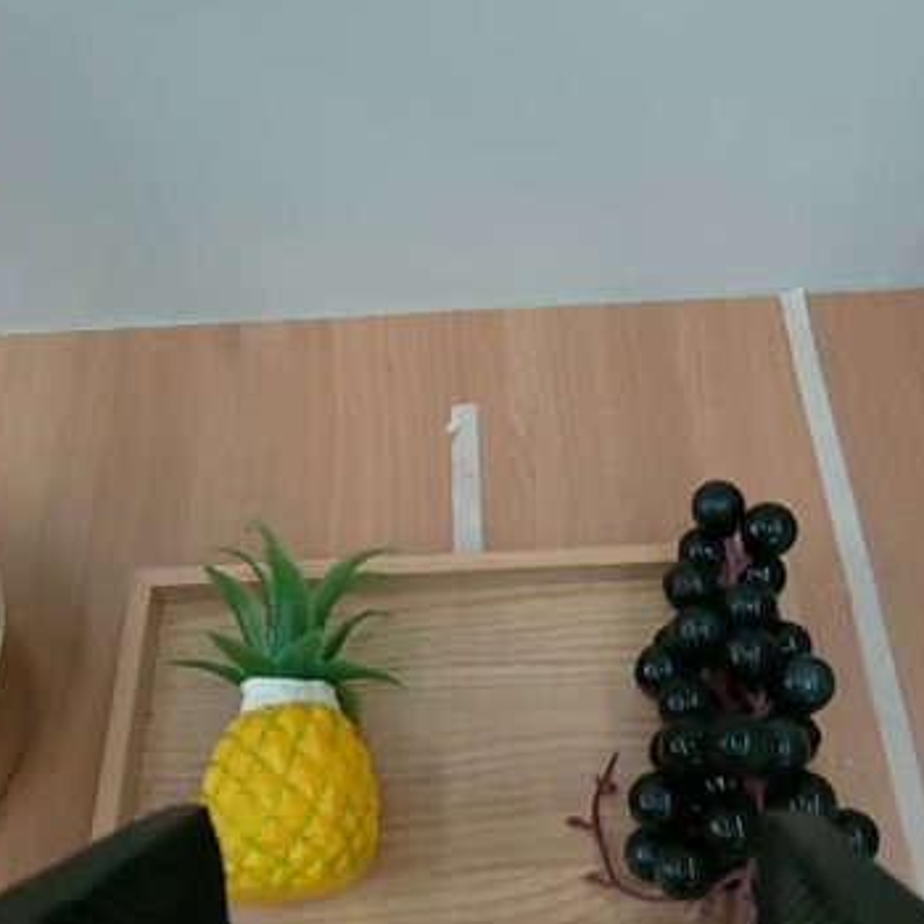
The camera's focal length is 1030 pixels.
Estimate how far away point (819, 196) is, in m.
0.456
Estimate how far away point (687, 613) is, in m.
0.366
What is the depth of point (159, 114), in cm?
39.2
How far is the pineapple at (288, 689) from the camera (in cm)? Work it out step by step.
Real size ≈ 12.2 cm
Endpoints: (276, 536), (306, 896)
Size in the image = √((306 - 276)² + (896 - 536)²) = 361 px
Depth = focal length × real size / size in the image = 1030 × 12.2 / 361 = 34.8 cm
